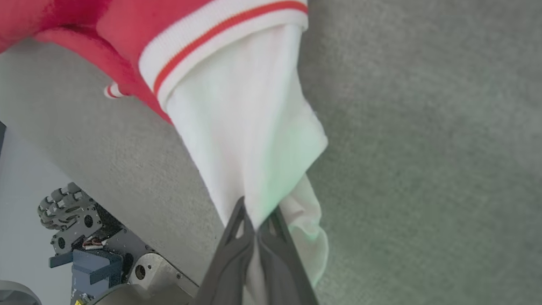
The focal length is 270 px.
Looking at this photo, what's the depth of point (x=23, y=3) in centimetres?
14.6
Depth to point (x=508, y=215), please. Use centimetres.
11.7
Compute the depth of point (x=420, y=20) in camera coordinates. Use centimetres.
12.0
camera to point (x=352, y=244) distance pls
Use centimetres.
13.9
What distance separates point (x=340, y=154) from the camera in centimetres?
13.6
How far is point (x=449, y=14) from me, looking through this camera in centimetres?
11.7
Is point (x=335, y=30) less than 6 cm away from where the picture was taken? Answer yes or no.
No
